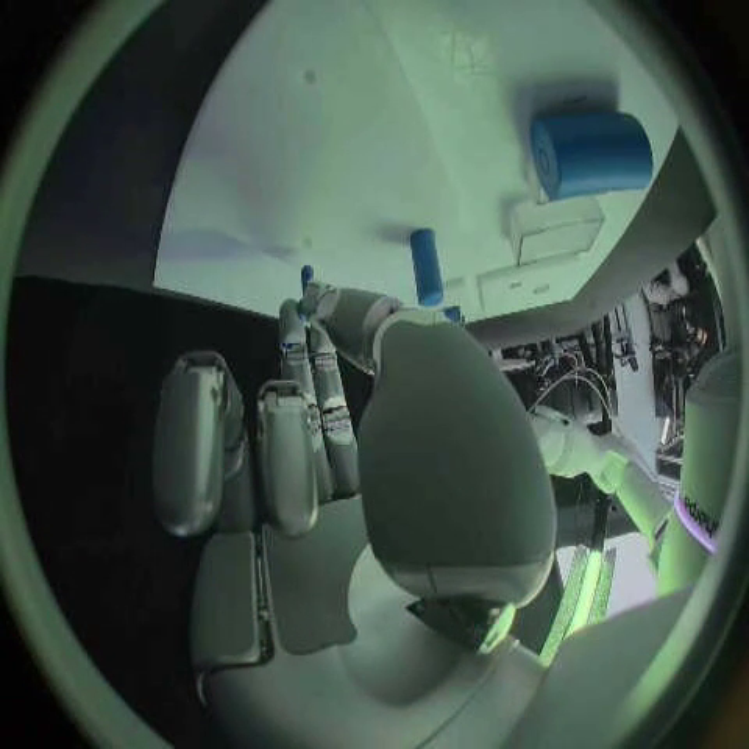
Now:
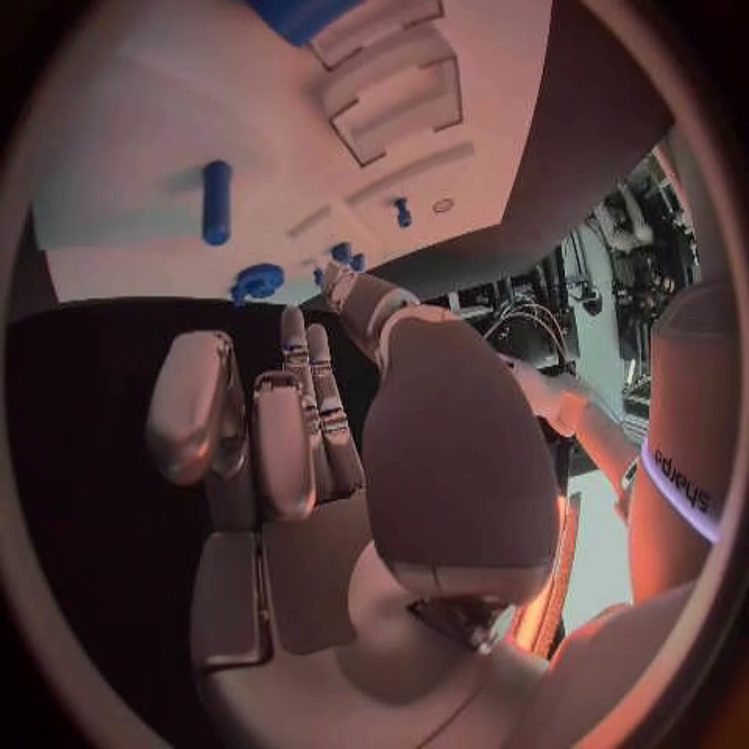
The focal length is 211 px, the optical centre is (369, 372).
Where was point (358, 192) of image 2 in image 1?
[488, 273]
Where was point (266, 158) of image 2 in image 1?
[450, 234]
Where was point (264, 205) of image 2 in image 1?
hidden
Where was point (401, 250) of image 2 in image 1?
[490, 315]
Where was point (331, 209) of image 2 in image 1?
[462, 281]
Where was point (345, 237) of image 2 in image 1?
[460, 302]
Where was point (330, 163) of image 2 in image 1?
[486, 250]
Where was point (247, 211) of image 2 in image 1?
[404, 266]
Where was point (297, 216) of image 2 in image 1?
hidden
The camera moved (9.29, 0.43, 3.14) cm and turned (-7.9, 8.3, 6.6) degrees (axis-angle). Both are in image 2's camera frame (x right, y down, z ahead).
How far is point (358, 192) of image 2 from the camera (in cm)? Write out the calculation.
Same point in image 1: (488, 273)
Lens distortion: too large to triangulate
Estimated depth ≈ 15.3 cm
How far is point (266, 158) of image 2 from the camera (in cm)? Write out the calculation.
Same point in image 1: (450, 234)
Lens distortion: too large to triangulate
Estimated depth ≈ 9.5 cm
